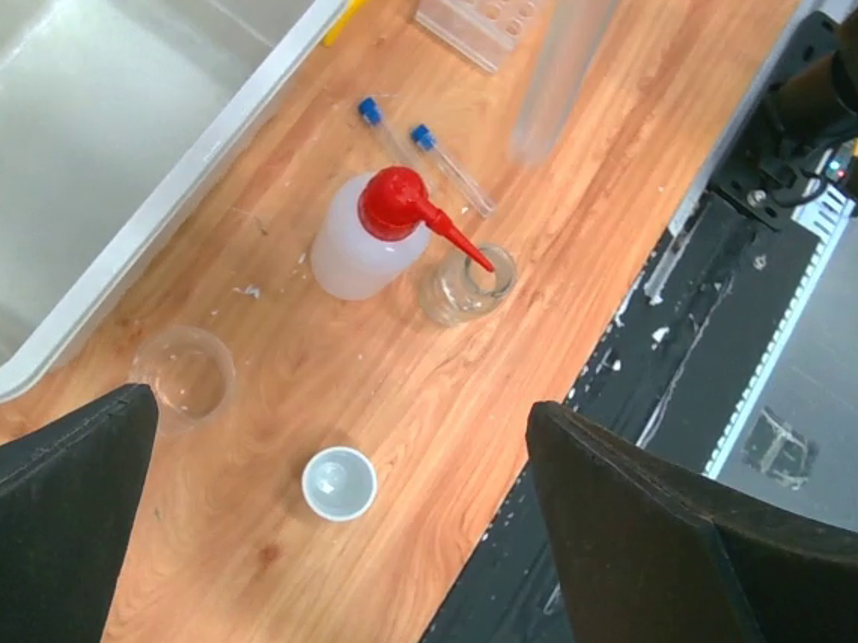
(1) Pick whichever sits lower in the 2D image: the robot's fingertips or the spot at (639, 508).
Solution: The spot at (639, 508) is lower in the 2D image.
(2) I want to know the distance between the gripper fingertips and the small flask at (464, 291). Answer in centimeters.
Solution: The small flask at (464, 291) is 27.5 centimeters away.
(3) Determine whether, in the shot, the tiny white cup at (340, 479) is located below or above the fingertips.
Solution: In the shot, the tiny white cup at (340, 479) is below the fingertips.
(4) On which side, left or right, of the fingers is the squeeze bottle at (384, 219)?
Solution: From what I can see, right.
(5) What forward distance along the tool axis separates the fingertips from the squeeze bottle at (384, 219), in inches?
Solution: 6.6 inches along the approach axis.
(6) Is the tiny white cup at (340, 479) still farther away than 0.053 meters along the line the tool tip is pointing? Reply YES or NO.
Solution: YES.
